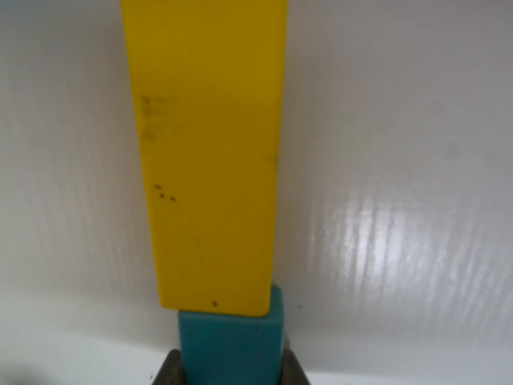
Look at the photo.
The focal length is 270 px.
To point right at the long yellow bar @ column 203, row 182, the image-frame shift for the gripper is up.
